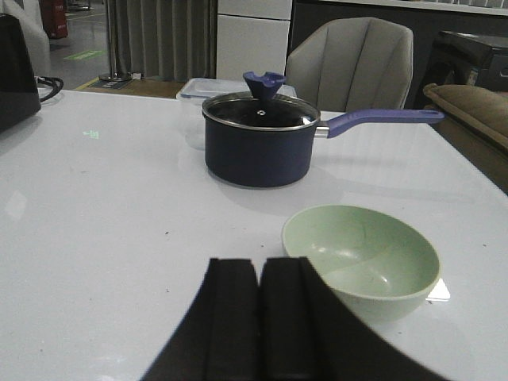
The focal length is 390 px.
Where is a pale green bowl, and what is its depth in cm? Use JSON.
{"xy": [376, 262], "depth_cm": 39.9}
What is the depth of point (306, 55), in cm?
153.7
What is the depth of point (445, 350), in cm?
32.4
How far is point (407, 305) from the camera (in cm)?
29.9
